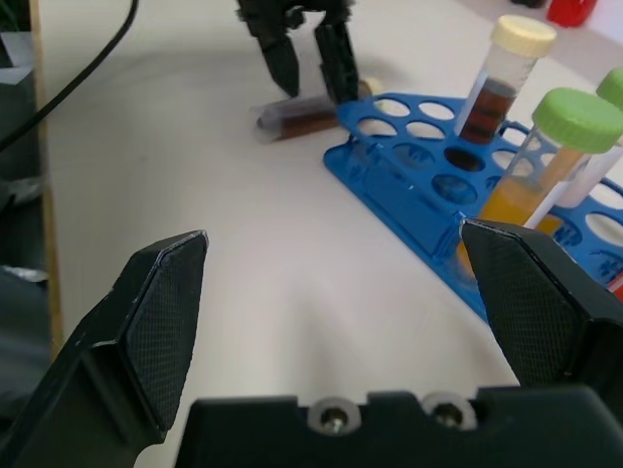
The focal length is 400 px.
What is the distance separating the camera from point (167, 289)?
0.247 feet

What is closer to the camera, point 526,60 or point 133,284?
point 133,284

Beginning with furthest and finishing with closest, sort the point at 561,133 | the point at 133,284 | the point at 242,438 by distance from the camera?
1. the point at 561,133
2. the point at 133,284
3. the point at 242,438

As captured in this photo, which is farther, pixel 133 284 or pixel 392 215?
pixel 392 215

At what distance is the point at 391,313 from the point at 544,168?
105 mm

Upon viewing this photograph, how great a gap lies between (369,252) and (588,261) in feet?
0.399

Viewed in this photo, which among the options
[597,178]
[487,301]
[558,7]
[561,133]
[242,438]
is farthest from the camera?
[558,7]

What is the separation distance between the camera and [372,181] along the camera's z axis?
269mm

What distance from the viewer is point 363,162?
28.4cm

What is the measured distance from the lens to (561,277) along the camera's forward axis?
0.069m

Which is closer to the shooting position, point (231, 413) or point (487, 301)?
point (231, 413)

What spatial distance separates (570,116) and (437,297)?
0.116 metres

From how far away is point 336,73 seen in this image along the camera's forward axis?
0.284 m

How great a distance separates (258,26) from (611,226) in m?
0.284

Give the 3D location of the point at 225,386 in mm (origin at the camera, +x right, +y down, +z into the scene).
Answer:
(-39, 70, 181)

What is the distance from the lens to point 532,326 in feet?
0.244

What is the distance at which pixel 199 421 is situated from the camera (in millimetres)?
50

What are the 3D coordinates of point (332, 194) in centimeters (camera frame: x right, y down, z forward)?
(1.5, -2.8, 28.1)

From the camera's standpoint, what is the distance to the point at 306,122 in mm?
312

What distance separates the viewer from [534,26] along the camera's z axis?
0.232 m

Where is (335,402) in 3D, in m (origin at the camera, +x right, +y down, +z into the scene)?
(0.003, 0.023, 0.054)

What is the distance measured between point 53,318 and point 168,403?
0.498ft

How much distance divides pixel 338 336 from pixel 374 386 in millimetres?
30
